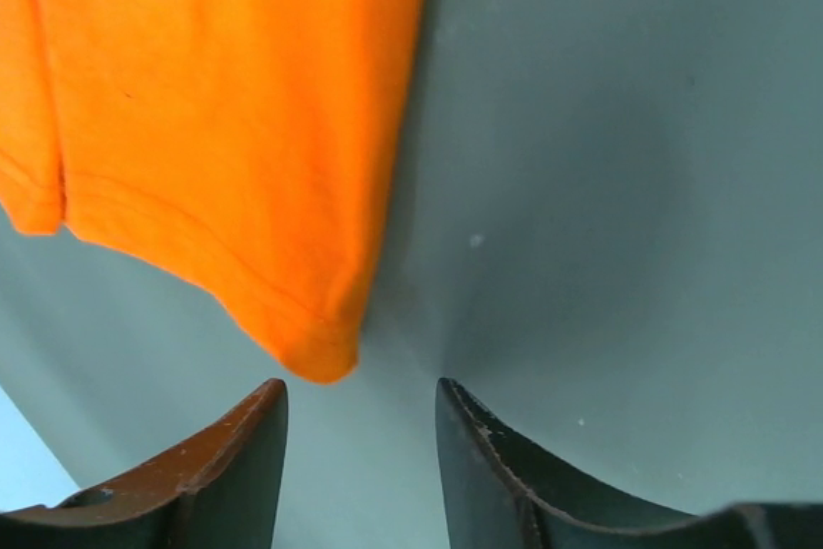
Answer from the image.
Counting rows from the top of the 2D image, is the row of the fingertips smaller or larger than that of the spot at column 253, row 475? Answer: The row number is smaller for the fingertips.
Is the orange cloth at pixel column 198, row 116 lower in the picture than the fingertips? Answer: No.
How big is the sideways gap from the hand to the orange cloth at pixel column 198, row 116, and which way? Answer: Roughly 4.1 cm left.
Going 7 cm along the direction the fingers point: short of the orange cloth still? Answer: no
